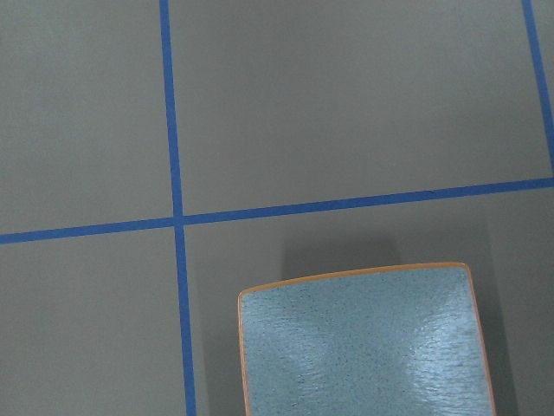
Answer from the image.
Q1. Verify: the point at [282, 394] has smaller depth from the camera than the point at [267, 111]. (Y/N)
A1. Y

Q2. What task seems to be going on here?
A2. No action is clearly visible, though the camera may be viewing the flat item on the surface before it is handled.

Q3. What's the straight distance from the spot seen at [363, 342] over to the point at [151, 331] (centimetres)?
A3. roughly 22 cm

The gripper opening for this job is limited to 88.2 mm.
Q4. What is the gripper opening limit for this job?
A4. 88.2 mm

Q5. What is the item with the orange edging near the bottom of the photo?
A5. It looks like a light blue-grey cloth or mat with rounded corners and an orange border.

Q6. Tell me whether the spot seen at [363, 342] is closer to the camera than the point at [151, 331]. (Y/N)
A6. Y

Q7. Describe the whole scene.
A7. A plain grey surface is marked with blue lines that cross to form a grid. A light blue-grey, cloth-like piece with an orange edge lies in the lower part of the view, partly cut off by the bottom of the photo. Nothing else is resting on the surface in view.

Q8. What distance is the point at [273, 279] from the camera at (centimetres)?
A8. roughly 42 cm

